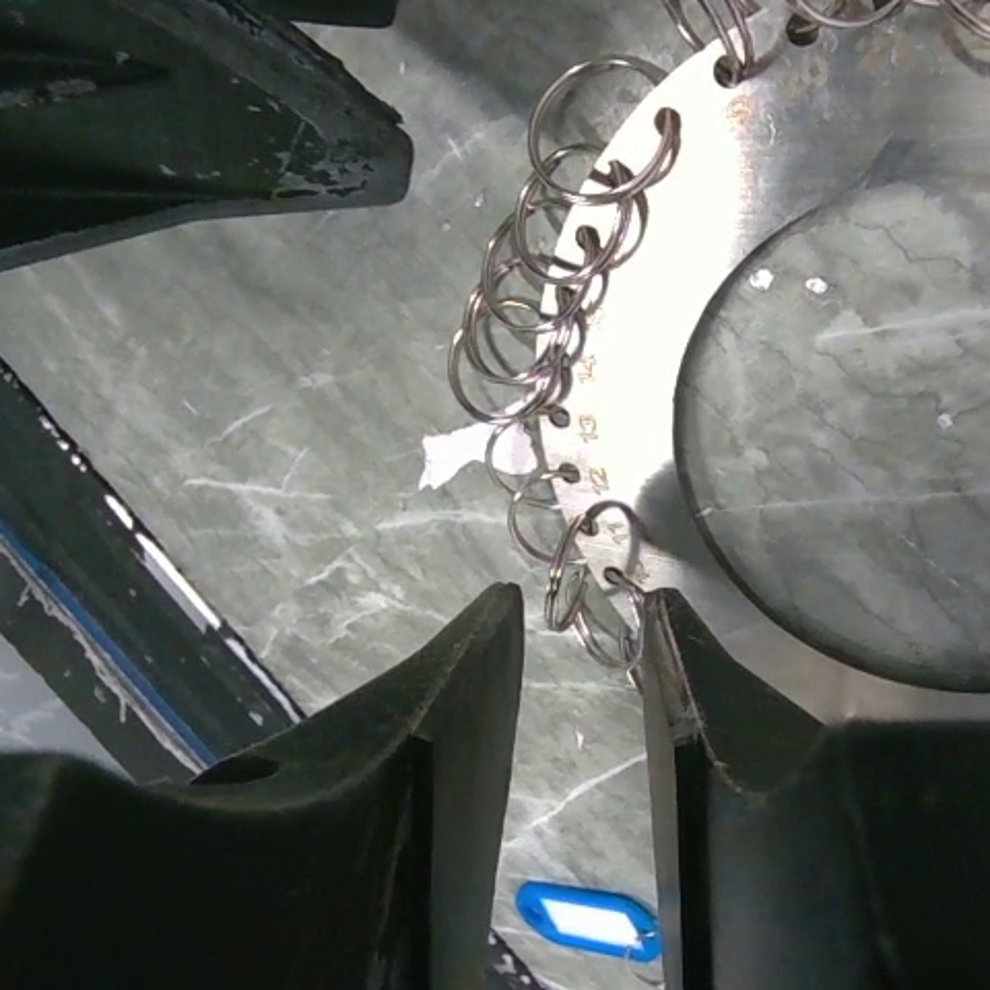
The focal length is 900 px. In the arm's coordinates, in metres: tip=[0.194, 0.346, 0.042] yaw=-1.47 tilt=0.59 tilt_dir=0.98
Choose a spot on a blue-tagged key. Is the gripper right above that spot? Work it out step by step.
Blue-tagged key: at (597, 922)
Going straight down, the gripper lands at: (656, 523)
Gap right in the picture: about -0.015 m
Gap up in the picture: about -0.132 m
Picture right, in the arm's axes = (cos(yaw), sin(yaw)) = (cos(-1.47), sin(-1.47)) = (0.101, -0.995)
Picture up, in the arm's axes = (-sin(yaw), cos(yaw)) = (0.995, 0.101)
Move = gap right * picture right + gap up * picture up = -0.015 * (0.101, -0.995) + (-0.132) * (0.995, 0.101) = (-0.133, 0.002) m
New position = tip + move = (0.194, 0.346) + (-0.133, 0.002) = (0.061, 0.348) m
Distance to move = sqrt((-0.133)^2 + 0.002^2) = 0.133 m
Lined up (within 0.02 m)? 0.133 >= 0.02, so no
